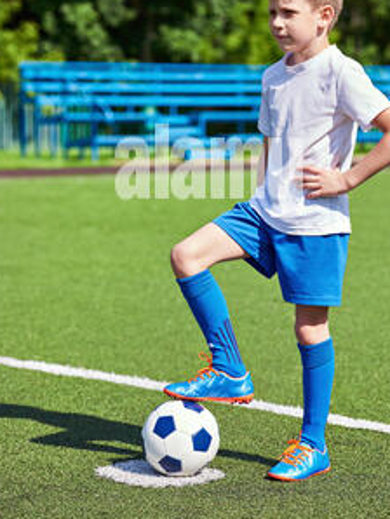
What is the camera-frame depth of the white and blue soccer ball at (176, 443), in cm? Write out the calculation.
Opposite edges: (141, 439), (220, 439)
Real span across the view ≈ 28.0 cm
Span in pixels = 220 - 141 = 79 px
Focal length ≈ 1240 px
Distance from the camera = focal length · real span / span in pixels = 1240 · 28.0 / 79 = 439.5 cm
